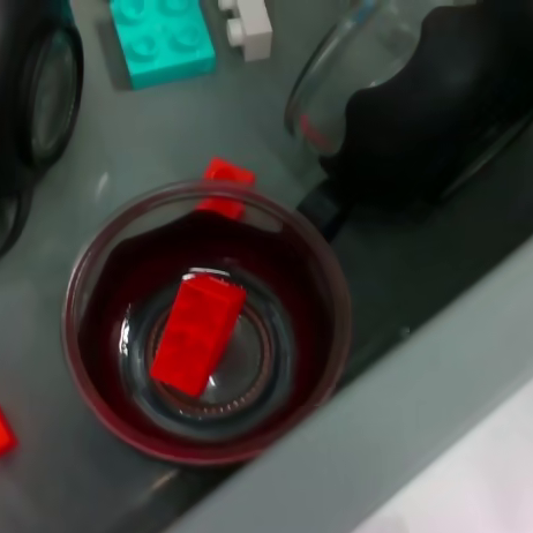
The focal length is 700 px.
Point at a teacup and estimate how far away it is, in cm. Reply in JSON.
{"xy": [207, 329], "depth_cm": 20.9}
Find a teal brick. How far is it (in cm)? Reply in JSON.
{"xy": [164, 42], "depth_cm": 24.9}
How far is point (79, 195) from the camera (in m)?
0.242
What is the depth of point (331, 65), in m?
0.195
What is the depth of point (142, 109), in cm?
25.2
